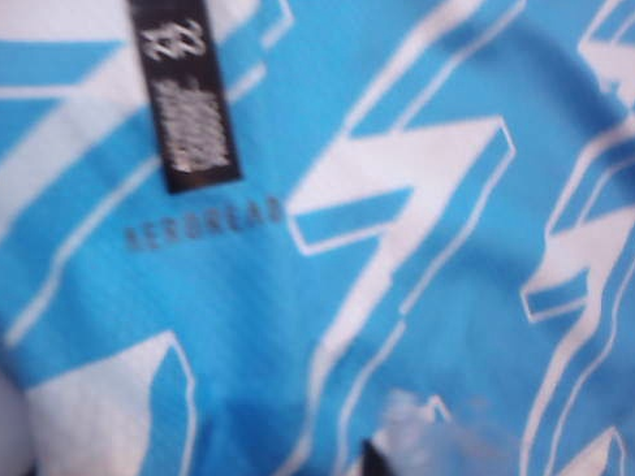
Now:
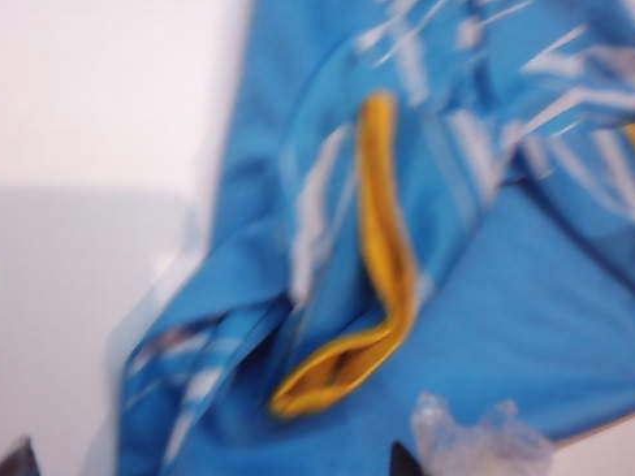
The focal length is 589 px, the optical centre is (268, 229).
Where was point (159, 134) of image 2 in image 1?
out of view
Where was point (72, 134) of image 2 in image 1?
out of view
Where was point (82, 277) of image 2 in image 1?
out of view
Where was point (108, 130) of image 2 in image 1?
out of view
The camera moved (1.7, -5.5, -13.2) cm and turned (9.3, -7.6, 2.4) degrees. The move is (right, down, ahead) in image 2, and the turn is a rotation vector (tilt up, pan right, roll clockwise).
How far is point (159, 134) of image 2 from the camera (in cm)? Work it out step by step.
In image 1: out of view, so can't triangulate
Depth by eye ≈ 24.8 cm
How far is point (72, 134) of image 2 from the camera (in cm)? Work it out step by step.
In image 1: out of view, so can't triangulate
Depth by eye ≈ 23.2 cm
